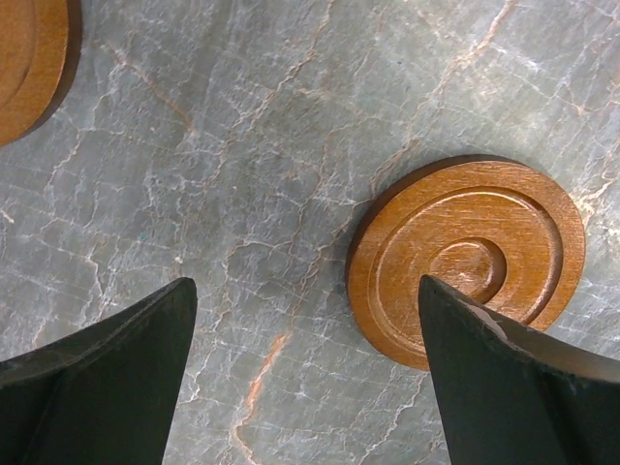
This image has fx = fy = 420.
Q1. What's the camera's distance to the point at x=511, y=252?
A1. 187 mm.

Q2. Depth order question: does the point at x=221, y=236 come after the point at x=118, y=63 going away from the camera?
A2. Yep.

Q3. the depth at the point at x=357, y=225?
A3. 187 mm.

Q4. How far does the camera sit from the point at x=463, y=108?
A4. 169 mm.

Q5. The point at x=54, y=418 is less than 30 mm from camera, true?
A5. Nope.

